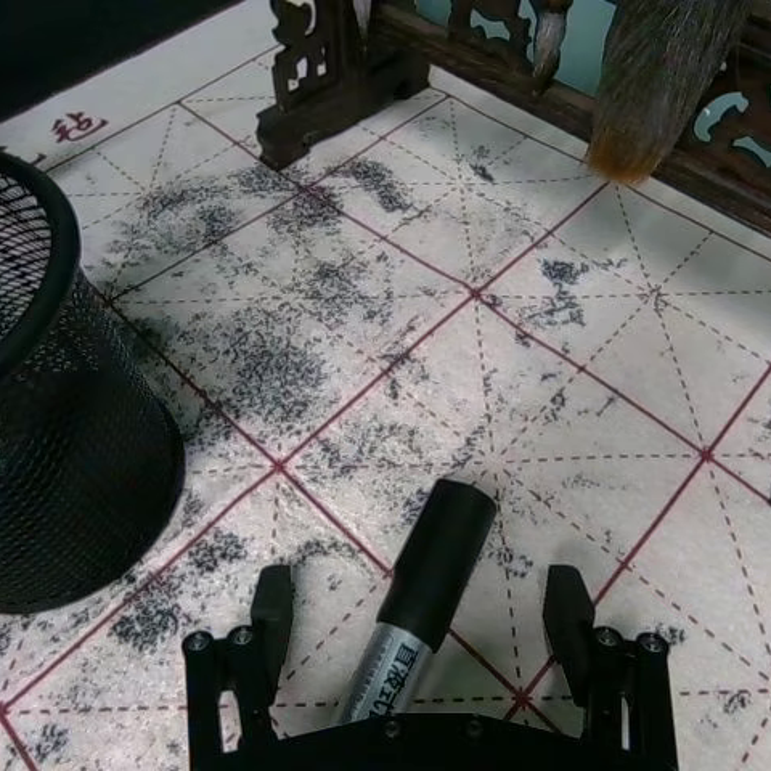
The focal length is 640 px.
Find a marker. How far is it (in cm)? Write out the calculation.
Position in the image: (442, 550)
Edges: (386, 597), (450, 623)
Apparent span = sqrt((450 - 386)^2 + (623 - 597)^2) = 69 px
Physical span: about 1.9 cm
Depth = focal length * physical span / apparent span = 640 * 1.9 / 69 = 17.6 cm
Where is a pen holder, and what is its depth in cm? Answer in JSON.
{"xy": [57, 442], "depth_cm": 14.3}
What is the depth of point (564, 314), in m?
0.241
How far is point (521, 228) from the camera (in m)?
0.268
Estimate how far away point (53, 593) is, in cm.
17.7
